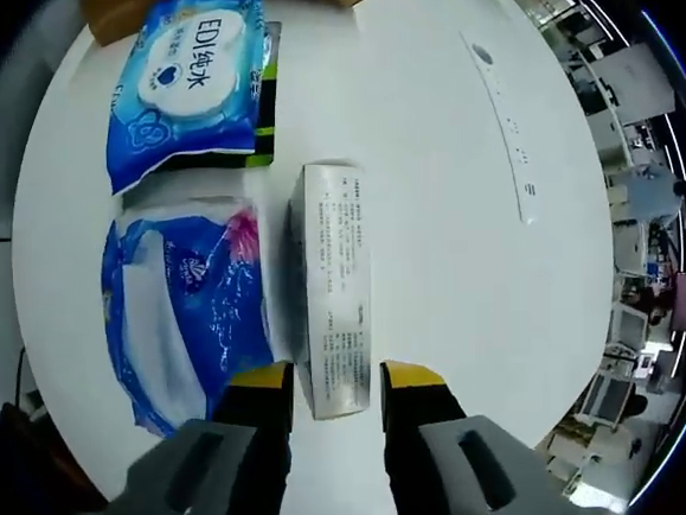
Work out how far the point at (538, 146) is from the camera's viewpoint.
25.0 cm
Determine the additional camera distance of the point at (399, 190) over the point at (237, 139).
6.5 cm
What's the camera's distance to the point at (203, 231)?
10.3 cm
